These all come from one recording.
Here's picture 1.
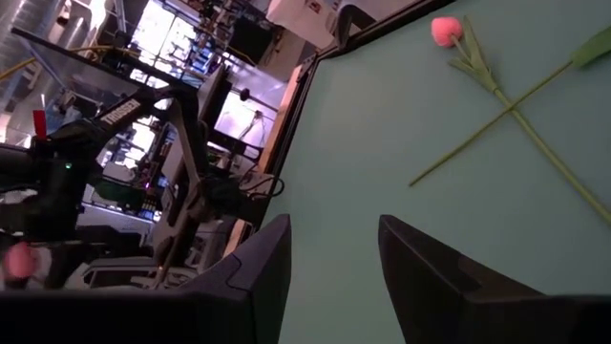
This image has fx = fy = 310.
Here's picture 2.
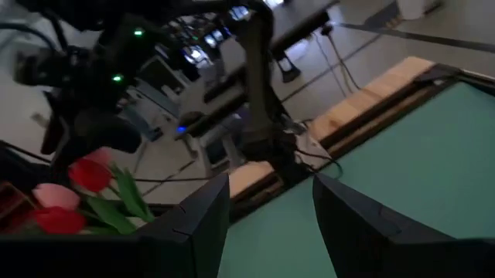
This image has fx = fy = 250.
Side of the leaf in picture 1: right.
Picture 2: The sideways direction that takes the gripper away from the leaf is right.
